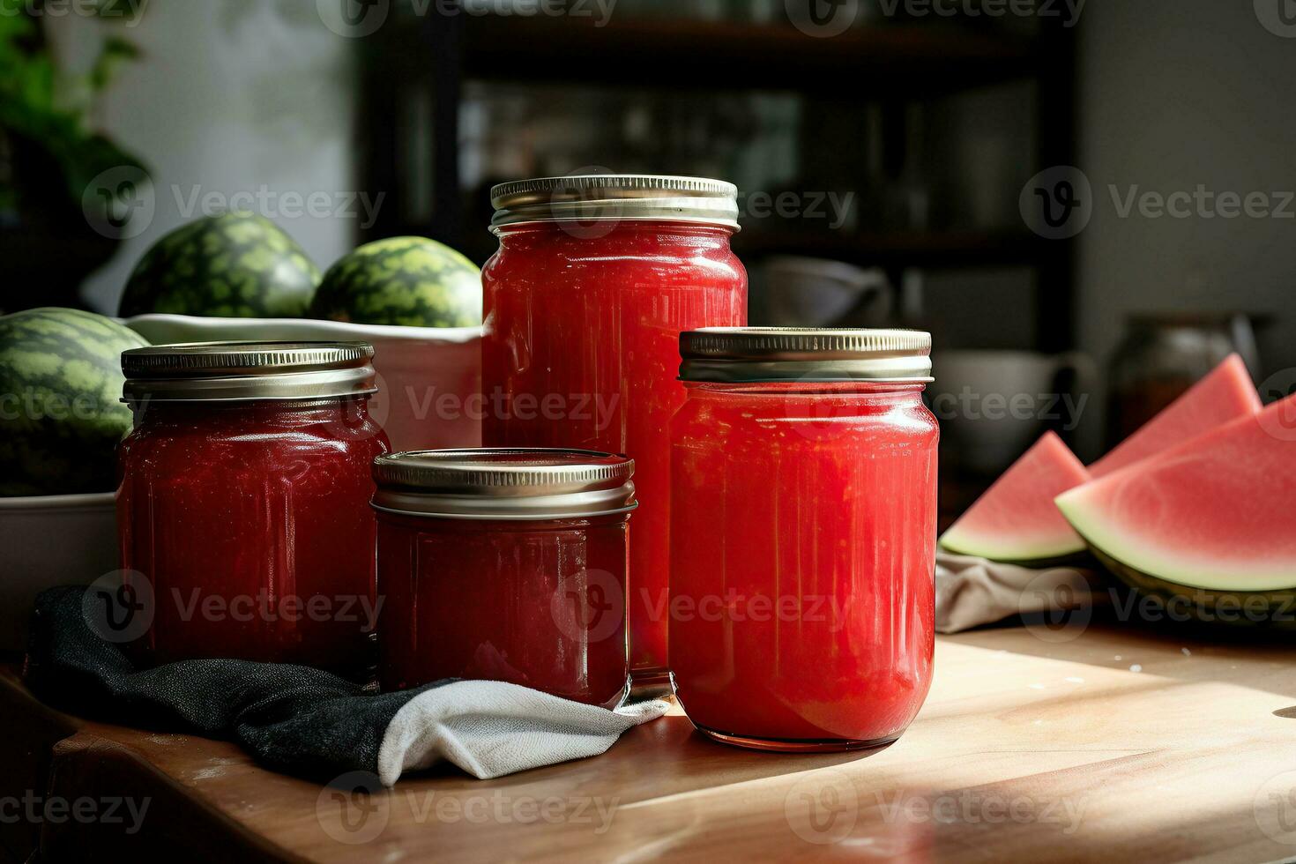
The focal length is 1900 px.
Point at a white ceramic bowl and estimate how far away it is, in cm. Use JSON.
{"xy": [398, 364], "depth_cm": 75.4}
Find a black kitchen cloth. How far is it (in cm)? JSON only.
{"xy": [212, 696], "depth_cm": 63.8}
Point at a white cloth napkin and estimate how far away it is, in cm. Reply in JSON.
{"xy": [501, 728], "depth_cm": 60.8}
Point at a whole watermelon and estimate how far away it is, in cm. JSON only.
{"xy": [222, 272], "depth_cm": 81.0}
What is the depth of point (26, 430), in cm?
72.3
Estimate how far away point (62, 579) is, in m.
0.736
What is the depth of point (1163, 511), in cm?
84.2
